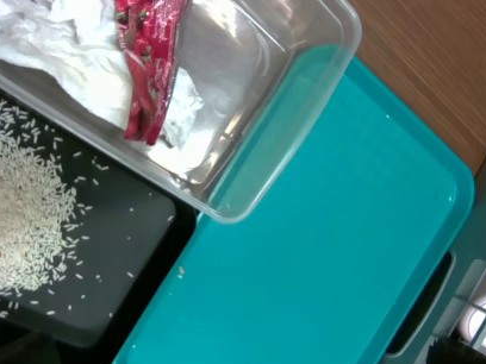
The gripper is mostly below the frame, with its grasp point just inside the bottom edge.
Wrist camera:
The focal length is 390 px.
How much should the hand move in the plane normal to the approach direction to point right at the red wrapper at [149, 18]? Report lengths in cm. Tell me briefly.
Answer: The gripper should go 7.0 centimetres left and 7.8 centimetres up.
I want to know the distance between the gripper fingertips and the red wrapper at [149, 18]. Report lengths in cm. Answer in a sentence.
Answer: From the fingertips, the distance to the red wrapper at [149, 18] comes to 27.0 centimetres.
